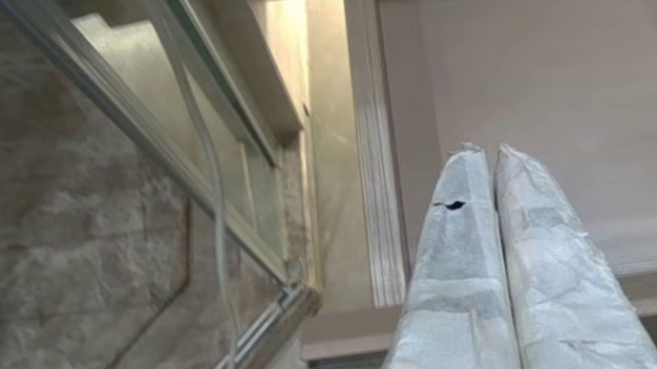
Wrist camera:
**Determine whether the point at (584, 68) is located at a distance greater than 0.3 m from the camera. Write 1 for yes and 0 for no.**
1

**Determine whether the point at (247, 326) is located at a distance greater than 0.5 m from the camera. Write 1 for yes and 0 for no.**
1

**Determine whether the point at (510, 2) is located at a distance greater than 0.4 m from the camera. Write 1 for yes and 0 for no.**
1

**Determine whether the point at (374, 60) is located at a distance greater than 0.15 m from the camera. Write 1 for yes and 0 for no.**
1

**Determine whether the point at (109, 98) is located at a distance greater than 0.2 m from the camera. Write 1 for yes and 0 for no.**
1

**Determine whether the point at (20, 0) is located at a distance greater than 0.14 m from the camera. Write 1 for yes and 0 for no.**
1

